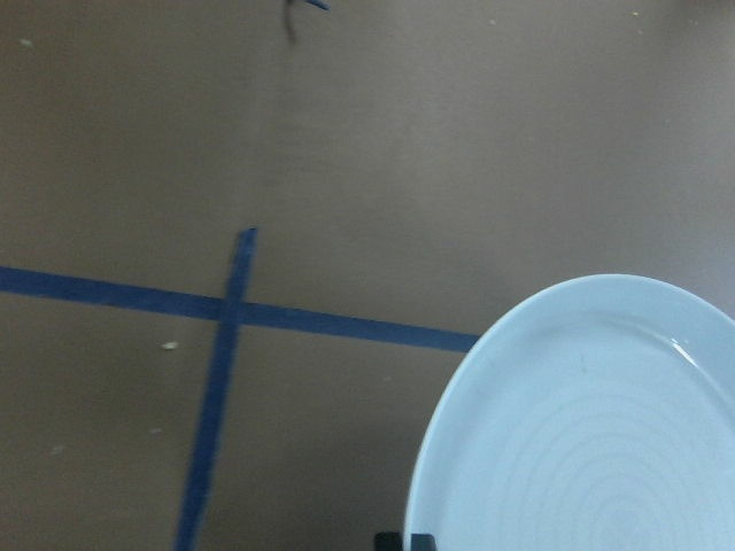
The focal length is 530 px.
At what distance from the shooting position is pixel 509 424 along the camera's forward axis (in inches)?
7.55

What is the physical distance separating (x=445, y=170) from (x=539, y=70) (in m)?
0.115

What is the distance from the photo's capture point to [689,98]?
405 millimetres

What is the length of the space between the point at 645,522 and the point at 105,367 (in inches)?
8.56

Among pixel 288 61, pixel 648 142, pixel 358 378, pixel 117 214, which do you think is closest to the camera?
pixel 117 214

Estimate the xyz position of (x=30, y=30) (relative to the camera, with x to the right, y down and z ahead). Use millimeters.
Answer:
(-147, -108, 230)

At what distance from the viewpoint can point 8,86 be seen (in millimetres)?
220

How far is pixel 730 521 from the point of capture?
0.688 feet

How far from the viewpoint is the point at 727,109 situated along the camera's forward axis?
421 millimetres

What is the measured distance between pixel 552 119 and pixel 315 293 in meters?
0.199

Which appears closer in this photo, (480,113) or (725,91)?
(480,113)

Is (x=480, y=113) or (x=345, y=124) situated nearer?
(x=345, y=124)

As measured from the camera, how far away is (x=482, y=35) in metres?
0.336

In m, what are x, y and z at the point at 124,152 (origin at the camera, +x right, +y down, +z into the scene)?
(-0.106, -0.055, 0.233)

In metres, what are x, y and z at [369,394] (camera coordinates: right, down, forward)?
(0.001, 0.054, 0.248)

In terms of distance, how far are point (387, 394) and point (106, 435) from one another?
0.119 metres

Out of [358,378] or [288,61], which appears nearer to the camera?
[358,378]

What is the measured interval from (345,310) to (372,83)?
13.0cm

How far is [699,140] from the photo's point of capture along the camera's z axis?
39.5 cm

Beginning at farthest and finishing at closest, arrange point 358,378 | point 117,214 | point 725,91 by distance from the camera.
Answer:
point 725,91 > point 358,378 > point 117,214

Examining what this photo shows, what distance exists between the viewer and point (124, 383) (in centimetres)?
21.4

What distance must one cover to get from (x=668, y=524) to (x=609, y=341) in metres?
0.073

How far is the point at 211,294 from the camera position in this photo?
235 millimetres
